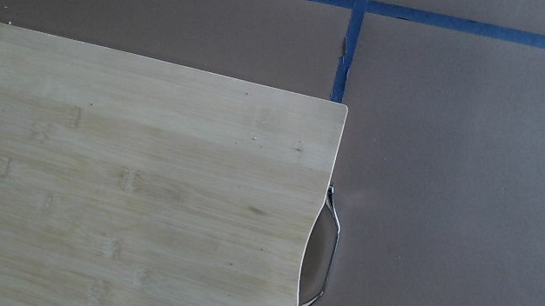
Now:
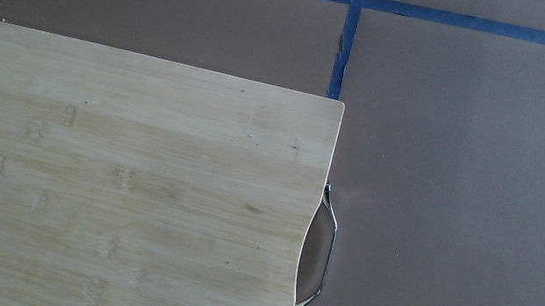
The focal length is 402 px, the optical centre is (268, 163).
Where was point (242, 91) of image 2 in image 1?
[246, 94]
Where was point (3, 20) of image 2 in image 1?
[9, 23]
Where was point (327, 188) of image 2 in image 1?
[330, 190]
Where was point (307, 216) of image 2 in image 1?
[310, 217]
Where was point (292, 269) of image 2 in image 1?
[295, 271]
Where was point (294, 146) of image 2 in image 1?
[297, 148]
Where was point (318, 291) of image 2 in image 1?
[320, 293]
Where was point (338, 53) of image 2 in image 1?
[341, 57]
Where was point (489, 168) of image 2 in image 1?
[491, 171]
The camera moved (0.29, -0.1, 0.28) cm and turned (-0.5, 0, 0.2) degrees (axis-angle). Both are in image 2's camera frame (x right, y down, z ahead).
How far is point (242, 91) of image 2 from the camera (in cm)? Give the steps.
Match in image 1: (246, 94)
Lens distortion: small
Without the rotation = (246, 94) rotated by (0.5, 0, -0.2) degrees = (246, 90)
Parallax in x = 246 - 242 = 4 px, too small to triangulate
Depth ~ 33.0 cm
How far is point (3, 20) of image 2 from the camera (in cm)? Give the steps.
Match in image 1: (9, 23)
Lens distortion: small
Without the rotation = (9, 23) rotated by (0.5, 0, -0.2) degrees = (8, 20)
Parallax in x = 8 - 3 = 5 px, too small to triangulate
Depth ~ 35.9 cm
